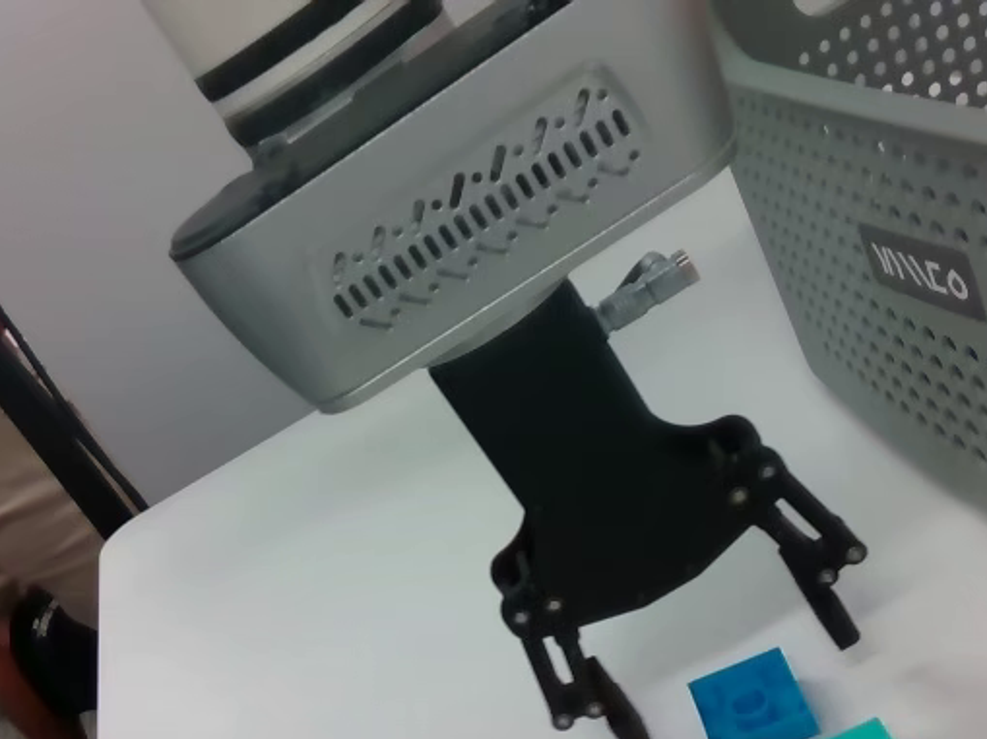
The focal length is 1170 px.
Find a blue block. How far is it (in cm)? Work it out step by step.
Pixel: (753, 706)
Opposite edges: (704, 728), (799, 690)
Apparent size = √((799 − 704)² + (728 − 690)²) = 102 px
True size ≈ 3.1 cm
Distance from the camera = focal length × true size / apparent size = 1170 × 3.1 / 102 = 35.6 cm
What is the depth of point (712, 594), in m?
0.430
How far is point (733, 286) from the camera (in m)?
0.612
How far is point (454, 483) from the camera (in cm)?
58.2
